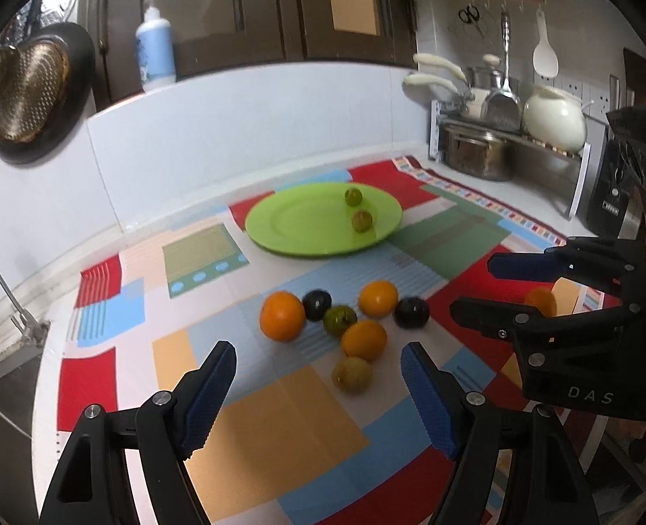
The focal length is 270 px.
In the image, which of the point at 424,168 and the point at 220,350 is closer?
the point at 220,350

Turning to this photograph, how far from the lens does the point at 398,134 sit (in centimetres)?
56.6

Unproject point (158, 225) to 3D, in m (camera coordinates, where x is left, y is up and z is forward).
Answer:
(0.266, 0.064, 0.371)

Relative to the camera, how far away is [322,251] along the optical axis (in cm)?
29.1

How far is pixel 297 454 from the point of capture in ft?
0.452

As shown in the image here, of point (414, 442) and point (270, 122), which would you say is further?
point (270, 122)

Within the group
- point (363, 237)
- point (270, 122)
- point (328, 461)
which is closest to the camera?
point (328, 461)

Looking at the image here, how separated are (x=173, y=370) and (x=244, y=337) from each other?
0.073 metres

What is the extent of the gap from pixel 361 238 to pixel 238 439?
25.1 centimetres

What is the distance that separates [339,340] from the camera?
0.214 metres

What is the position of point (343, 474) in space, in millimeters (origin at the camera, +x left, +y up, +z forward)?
(-13, -130, 125)

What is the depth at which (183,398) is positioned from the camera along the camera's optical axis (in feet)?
0.223

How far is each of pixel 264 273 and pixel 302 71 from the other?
36.4 cm

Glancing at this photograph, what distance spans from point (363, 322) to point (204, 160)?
1.180 ft

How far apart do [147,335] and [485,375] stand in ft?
1.038

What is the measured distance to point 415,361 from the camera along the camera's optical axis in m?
0.093

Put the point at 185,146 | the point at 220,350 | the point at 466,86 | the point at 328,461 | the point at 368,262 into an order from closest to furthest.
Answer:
the point at 220,350
the point at 328,461
the point at 368,262
the point at 185,146
the point at 466,86

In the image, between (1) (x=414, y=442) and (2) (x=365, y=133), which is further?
(2) (x=365, y=133)

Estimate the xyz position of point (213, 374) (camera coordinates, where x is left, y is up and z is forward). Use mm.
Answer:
(39, -40, 84)

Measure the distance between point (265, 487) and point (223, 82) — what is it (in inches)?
19.20

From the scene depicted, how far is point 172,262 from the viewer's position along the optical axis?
12.96 inches

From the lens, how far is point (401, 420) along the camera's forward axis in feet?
0.498

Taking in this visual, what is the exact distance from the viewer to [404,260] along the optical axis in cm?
29.5
